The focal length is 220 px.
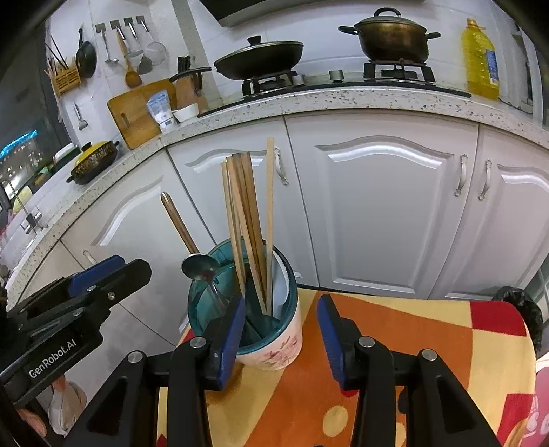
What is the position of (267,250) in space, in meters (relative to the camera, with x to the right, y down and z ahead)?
(-0.007, 0.026, 0.210)

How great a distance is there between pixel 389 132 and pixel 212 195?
1.908ft

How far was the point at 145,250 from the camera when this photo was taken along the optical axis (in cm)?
62.2

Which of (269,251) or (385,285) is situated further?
(385,285)

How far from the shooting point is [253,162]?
572mm

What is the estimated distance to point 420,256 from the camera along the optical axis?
20.87 inches

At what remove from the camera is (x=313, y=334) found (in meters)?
0.267

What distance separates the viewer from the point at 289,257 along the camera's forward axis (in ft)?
2.595

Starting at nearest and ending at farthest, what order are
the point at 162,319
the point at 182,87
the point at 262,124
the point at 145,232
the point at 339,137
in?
the point at 339,137, the point at 262,124, the point at 145,232, the point at 162,319, the point at 182,87

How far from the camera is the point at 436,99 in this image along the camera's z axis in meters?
0.264

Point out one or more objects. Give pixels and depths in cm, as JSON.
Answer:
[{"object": "teal inner liner", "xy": [196, 308], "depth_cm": 21.3}, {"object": "brown-handled utensil", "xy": [178, 221], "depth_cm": 21.1}, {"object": "metal spoon", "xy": [200, 267], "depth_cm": 21.3}]

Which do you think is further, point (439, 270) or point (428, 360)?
point (439, 270)

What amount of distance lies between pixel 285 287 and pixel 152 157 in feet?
2.140

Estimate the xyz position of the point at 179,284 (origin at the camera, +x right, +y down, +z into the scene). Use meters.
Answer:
(-0.371, 0.230, 0.758)

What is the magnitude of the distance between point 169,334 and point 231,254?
2.296 ft

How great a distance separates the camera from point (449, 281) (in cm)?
52.7

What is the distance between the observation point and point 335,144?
17.73 inches

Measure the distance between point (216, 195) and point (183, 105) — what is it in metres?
0.553
